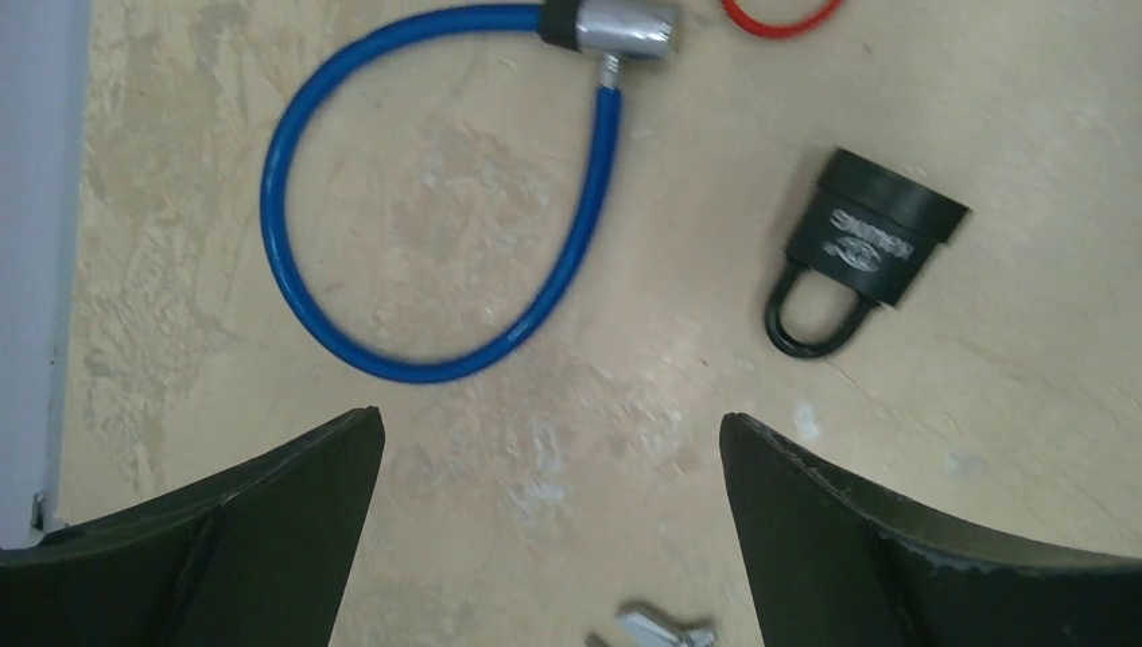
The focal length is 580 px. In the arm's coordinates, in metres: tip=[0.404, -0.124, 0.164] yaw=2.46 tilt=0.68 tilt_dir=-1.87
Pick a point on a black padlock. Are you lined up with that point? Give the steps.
Black padlock: pixel (878, 221)
Spot straight below the gripper: (648, 313)
Offset right in the image: about 0.095 m
Offset up in the image: about 0.048 m
Image right, in the arm's axes = (cos(yaw), sin(yaw)) = (cos(2.46), sin(2.46)) = (-0.777, 0.630)
Image up, in the arm's axes = (-sin(yaw), cos(yaw)) = (-0.630, -0.777)
Move = offset right * image right + offset up * image up = 0.095 * (-0.777, 0.630) + 0.048 * (-0.630, -0.777) = (-0.104, 0.023) m
Goal = tip + move = (0.404, -0.124) + (-0.104, 0.023) = (0.300, -0.101) m
Length of the move = sqrt((-0.104)^2 + 0.023^2) = 0.107 m
Lined up (within 0.02 m)? 0.107 >= 0.02, so no
